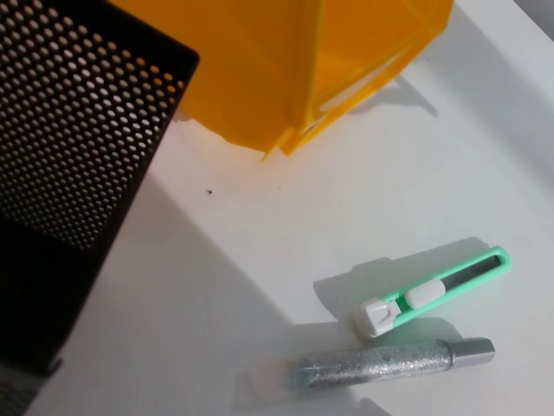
When you look at this picture and think about how far things are from the camera, which would you say is nearer, pixel (229, 314) or pixel (87, 152)? Reply in plain English. -> Comparing pixel (229, 314) with pixel (87, 152), the nearer to the camera is pixel (87, 152).
Between pixel (307, 396) and pixel (326, 102), how far is it? Reply in plain English. -> The real-world distance between pixel (326, 102) and pixel (307, 396) is approximately 11.5 centimetres.
Guess how far pixel (504, 57) is from the lens. Reply in plain English. -> The estimated depth of pixel (504, 57) from the camera is 44.6 centimetres.
Guess how far pixel (307, 396) is from the lens. Reply in plain English. -> Pixel (307, 396) appears at a camera distance of 21.0 centimetres.
Pixel (229, 314) is how far from pixel (87, 152)? Reply in plain English. -> Straight-line distance, pixel (87, 152) to pixel (229, 314): 9.4 centimetres.
Is it pixel (371, 36) or pixel (347, 399) that's closer to the camera? Reply in plain English. -> Comparing pixel (371, 36) and pixel (347, 399), the smaller distance from the camera belongs to pixel (347, 399).
